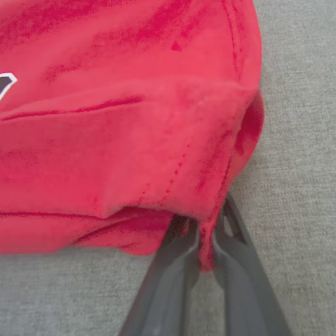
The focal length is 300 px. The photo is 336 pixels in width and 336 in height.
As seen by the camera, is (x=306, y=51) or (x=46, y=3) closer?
(x=306, y=51)

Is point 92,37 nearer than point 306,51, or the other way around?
point 306,51

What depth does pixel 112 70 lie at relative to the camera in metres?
0.185

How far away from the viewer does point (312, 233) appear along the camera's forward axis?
10.6 centimetres

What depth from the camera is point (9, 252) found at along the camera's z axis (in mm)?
134

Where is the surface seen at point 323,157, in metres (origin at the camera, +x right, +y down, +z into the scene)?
(0.068, -0.005, 0.124)

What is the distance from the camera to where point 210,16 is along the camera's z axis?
18.2 cm

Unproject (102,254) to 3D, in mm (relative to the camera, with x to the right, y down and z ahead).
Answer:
(-26, 35, 125)

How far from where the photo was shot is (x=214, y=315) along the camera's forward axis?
0.328 ft

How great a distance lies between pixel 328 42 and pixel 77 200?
0.162m

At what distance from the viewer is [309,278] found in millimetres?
98

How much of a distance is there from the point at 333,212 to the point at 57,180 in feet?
0.369

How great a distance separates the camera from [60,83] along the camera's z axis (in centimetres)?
18.2

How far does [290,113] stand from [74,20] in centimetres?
14.8

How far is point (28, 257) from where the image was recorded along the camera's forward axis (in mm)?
133

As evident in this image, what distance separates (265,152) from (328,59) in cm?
7.5
